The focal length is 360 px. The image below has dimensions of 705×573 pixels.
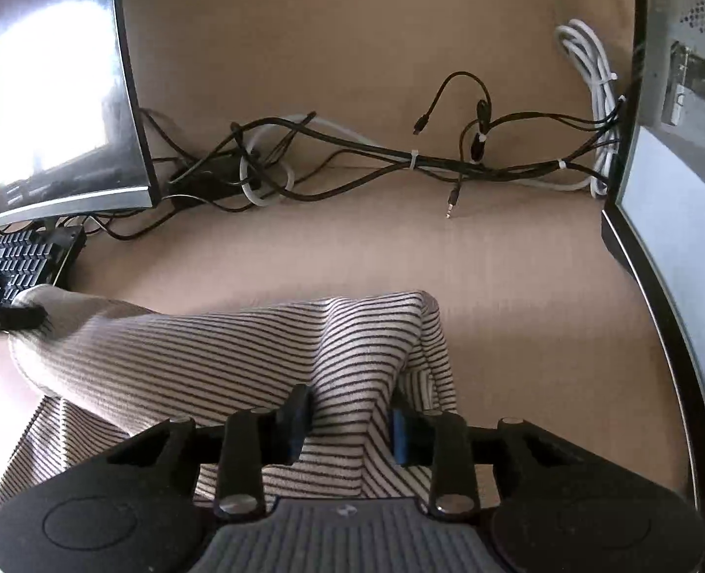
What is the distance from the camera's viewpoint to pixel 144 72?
0.36 meters

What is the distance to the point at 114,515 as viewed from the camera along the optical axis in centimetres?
4.3

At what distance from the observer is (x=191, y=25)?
0.32 metres

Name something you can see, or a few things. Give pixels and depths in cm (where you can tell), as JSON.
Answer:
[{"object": "black keyboard", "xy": [3, 267]}, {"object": "dark curved monitor", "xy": [48, 100]}, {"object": "tan desk", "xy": [514, 272], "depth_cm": 27.2}]

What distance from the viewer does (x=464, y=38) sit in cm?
28.0

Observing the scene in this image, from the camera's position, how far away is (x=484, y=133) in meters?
0.31

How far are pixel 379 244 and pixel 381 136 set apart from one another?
0.428 feet

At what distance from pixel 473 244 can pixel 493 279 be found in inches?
1.71

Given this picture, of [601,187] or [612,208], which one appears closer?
[612,208]

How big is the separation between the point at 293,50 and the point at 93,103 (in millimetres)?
212

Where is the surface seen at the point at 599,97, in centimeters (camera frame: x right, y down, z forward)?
(23.9, -18.7, 26.3)

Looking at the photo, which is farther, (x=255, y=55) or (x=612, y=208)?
(x=255, y=55)

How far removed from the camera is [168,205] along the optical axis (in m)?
0.42

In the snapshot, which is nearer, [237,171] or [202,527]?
[202,527]

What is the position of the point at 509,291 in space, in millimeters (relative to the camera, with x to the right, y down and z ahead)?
(117, 3, 257)

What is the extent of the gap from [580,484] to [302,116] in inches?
14.94

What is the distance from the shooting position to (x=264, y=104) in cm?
36.8

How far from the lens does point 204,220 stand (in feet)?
1.23
